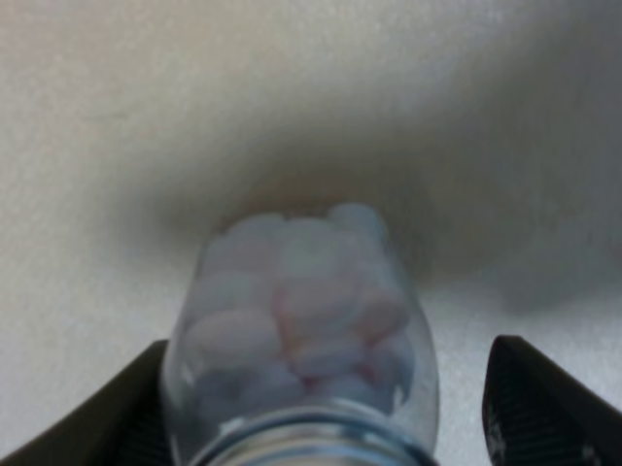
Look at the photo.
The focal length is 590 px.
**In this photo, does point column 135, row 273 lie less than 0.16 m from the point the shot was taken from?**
yes

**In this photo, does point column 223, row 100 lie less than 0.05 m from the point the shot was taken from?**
no

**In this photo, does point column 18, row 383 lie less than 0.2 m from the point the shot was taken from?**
yes

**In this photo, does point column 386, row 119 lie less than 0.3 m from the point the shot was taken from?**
yes

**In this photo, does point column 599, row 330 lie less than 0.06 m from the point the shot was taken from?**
no

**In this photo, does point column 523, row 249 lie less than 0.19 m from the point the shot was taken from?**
yes

